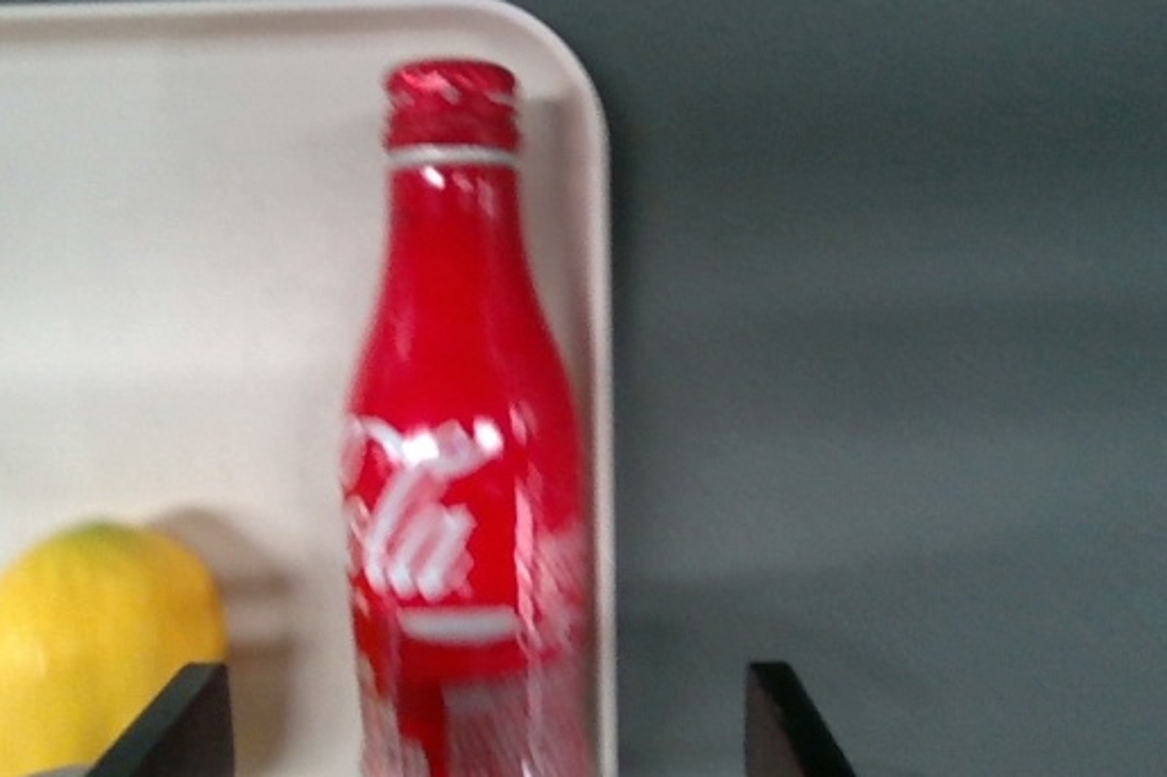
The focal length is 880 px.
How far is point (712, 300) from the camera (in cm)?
21.9
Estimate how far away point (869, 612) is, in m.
0.23
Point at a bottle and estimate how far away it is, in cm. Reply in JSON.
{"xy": [461, 447], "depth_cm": 16.5}
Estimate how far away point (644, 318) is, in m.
0.22
